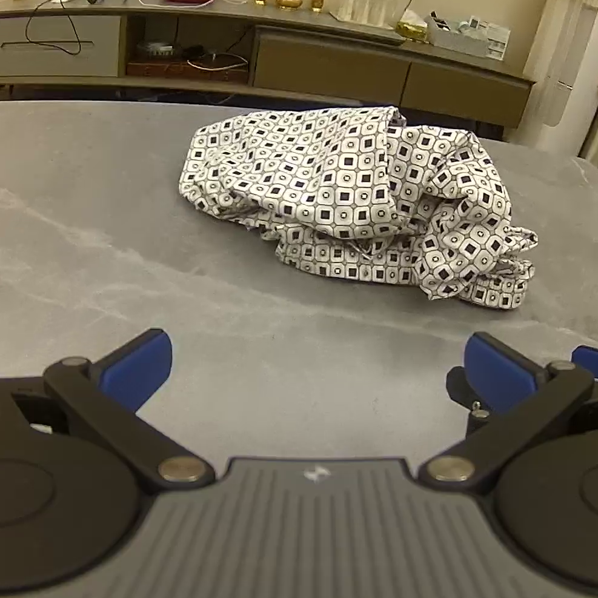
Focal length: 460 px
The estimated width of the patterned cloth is 5.3 inches.
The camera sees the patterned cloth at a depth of 12.4 inches.
